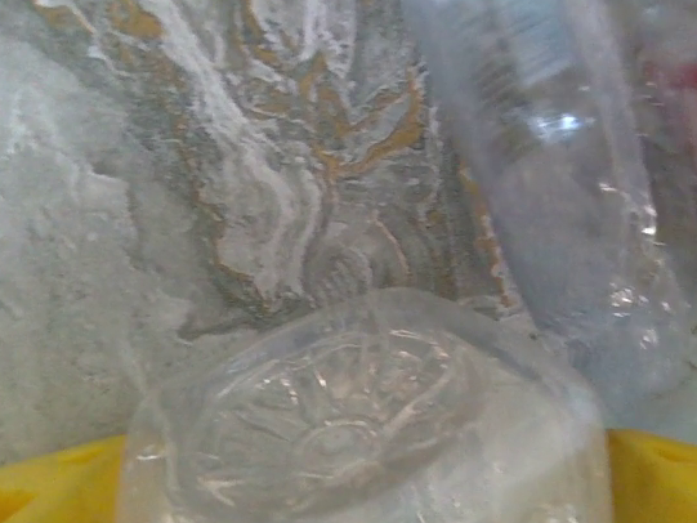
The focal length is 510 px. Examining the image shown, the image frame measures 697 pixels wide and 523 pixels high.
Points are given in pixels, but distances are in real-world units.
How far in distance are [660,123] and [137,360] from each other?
0.130 meters

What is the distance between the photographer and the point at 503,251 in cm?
11.4

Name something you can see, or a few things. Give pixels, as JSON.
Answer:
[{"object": "clear ribbed plastic bottle", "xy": [370, 454]}]

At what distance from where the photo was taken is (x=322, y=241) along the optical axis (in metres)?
0.098

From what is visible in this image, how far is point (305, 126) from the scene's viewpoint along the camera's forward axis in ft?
0.302

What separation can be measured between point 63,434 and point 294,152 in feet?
0.207

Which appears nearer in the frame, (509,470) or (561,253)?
(509,470)

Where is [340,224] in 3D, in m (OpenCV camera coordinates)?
(-0.001, -0.007, 0.098)

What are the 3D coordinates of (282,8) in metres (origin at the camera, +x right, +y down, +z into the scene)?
(-0.011, -0.043, 0.086)

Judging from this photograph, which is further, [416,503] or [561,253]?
[561,253]

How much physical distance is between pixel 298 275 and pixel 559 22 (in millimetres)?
78

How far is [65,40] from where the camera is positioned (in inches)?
2.99

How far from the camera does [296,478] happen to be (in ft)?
0.264

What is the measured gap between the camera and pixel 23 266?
8.0cm

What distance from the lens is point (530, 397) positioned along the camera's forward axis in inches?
3.48

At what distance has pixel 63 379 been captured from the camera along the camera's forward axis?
85mm

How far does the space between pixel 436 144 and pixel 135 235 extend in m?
0.059
